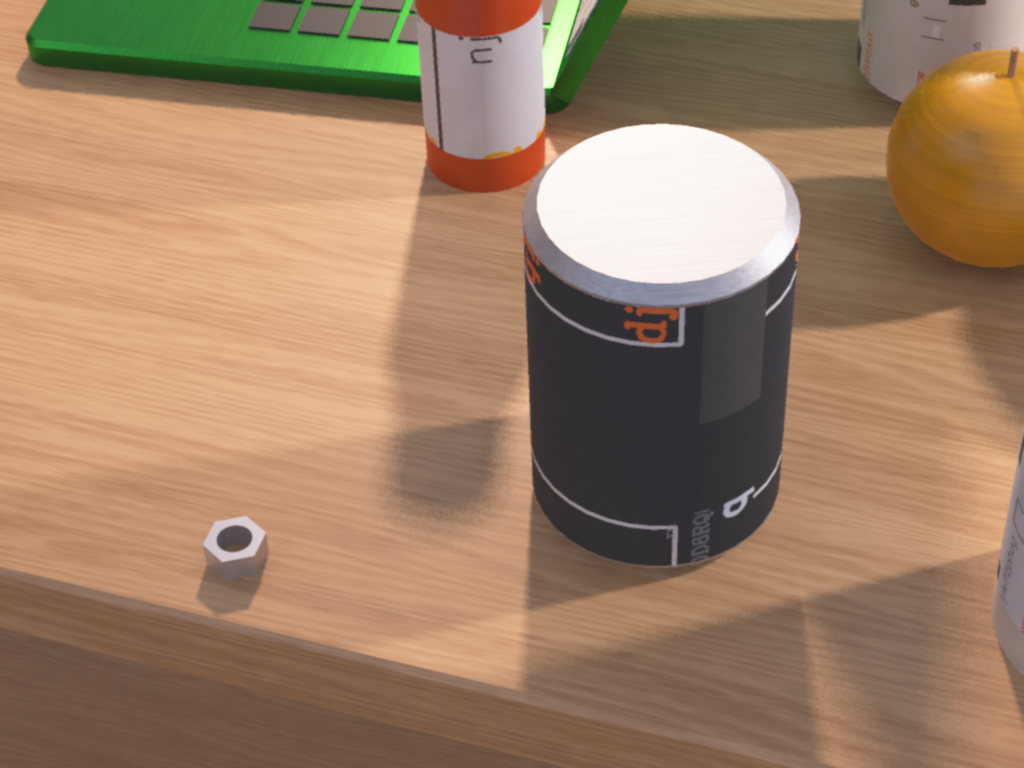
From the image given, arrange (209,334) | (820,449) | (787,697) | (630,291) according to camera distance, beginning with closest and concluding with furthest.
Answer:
(630,291), (787,697), (820,449), (209,334)

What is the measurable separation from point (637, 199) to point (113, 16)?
31.5 cm

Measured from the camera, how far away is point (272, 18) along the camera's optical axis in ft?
2.667

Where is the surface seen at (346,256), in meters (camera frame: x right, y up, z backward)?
(-0.056, 0.043, -0.734)

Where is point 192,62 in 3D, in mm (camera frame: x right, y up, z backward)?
(-117, 118, -800)

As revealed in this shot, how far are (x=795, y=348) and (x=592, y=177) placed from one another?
0.448ft

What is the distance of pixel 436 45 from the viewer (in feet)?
2.358

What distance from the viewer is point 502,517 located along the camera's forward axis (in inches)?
25.47

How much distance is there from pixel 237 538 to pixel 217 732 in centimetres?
81.6

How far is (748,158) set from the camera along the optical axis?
59.0 centimetres

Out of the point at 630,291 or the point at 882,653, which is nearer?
the point at 630,291

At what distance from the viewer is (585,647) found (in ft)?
2.004

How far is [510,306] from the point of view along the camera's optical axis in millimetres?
714

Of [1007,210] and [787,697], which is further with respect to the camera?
[1007,210]

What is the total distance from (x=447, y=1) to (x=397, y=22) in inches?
4.30

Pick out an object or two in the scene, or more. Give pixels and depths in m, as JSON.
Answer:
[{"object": "nut", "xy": [231, 537], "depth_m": 0.640}]

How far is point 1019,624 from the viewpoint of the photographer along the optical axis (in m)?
0.590

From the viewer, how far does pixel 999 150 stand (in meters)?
0.673
